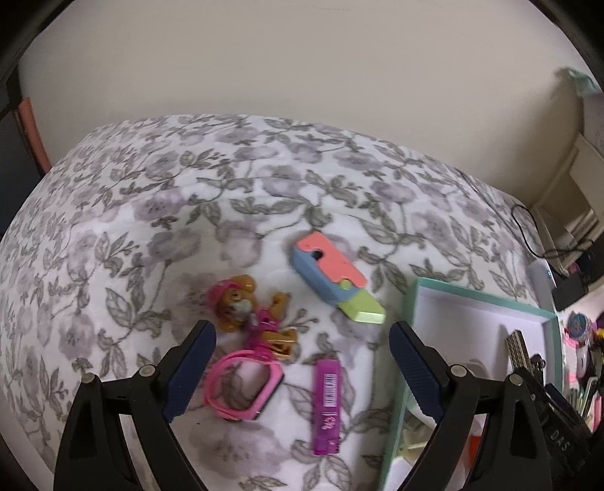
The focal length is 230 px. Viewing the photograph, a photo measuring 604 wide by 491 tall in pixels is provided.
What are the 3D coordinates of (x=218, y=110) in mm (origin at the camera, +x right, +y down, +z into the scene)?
(-186, -336, 419)

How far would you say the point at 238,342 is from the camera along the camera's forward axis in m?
0.182

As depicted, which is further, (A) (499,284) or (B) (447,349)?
(A) (499,284)

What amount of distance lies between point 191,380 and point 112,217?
0.919 ft

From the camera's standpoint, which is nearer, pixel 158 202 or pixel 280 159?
pixel 158 202

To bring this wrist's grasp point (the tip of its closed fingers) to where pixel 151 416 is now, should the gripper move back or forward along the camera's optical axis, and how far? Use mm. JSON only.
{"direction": "back", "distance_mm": 84}

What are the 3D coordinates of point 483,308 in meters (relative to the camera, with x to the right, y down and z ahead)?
(0.213, 0.056, 0.204)

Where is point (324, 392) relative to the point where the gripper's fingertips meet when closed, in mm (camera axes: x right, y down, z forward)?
(18, 67, 26)

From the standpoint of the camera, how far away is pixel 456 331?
0.195 m

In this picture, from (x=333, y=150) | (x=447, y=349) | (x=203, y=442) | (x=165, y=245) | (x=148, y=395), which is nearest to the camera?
(x=148, y=395)

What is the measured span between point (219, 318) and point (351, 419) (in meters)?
0.135

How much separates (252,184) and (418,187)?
0.807 feet

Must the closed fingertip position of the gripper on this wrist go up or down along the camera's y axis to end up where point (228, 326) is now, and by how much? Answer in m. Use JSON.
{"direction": "down", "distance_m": 0.019}

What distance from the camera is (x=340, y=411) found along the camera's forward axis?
150 millimetres

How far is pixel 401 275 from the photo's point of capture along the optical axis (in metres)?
0.229

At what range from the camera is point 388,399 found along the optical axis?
6.39 inches

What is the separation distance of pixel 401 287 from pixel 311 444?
171mm

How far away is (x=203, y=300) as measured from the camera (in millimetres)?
198

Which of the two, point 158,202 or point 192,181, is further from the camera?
point 192,181

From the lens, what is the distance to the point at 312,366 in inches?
6.94

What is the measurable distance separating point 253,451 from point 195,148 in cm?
41.5

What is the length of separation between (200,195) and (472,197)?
44.3cm

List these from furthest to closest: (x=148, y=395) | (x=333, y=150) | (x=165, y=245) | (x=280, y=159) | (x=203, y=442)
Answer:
(x=333, y=150) > (x=280, y=159) > (x=165, y=245) > (x=203, y=442) > (x=148, y=395)

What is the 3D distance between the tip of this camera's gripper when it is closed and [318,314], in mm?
74

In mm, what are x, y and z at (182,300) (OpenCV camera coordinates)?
(-111, 38, 196)

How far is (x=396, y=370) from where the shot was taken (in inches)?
6.96

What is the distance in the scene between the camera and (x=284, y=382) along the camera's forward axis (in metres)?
0.168
